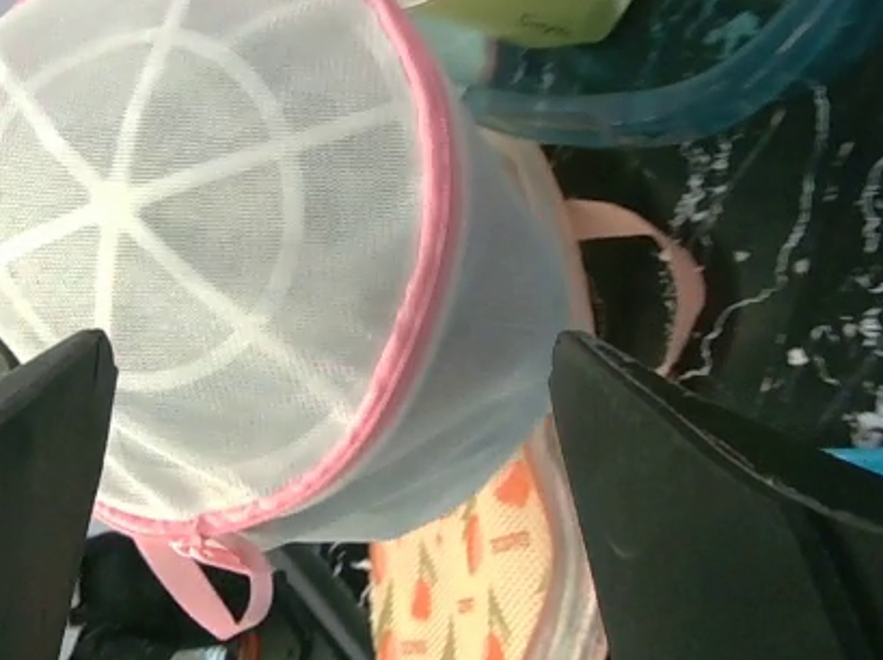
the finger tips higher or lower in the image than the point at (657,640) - Higher
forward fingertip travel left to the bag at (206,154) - 2 inches
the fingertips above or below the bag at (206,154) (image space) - Below
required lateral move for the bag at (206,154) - Left
